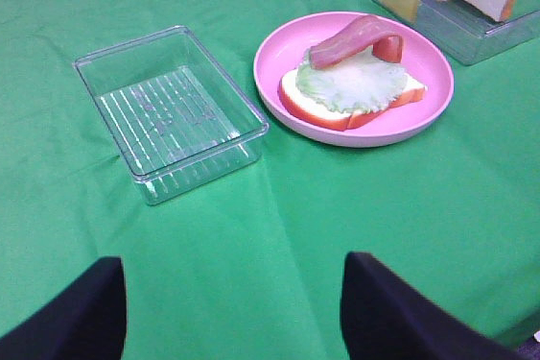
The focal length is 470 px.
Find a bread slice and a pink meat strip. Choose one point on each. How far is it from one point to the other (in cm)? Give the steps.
Bread slice: pixel (302, 107), depth ≈ 48.9 cm
Pink meat strip: pixel (365, 31), depth ≈ 50.8 cm
Difference across the image ≈ 10.8 cm
Depth difference = 50.8 - 48.9 = 1.9 cm
Straight-line distance = √(difference across the image² + depth difference²) = √(10.8² + 1.9²) = 11.0 cm
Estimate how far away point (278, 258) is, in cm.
39.9
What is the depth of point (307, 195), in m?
0.441
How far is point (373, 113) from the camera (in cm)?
48.6
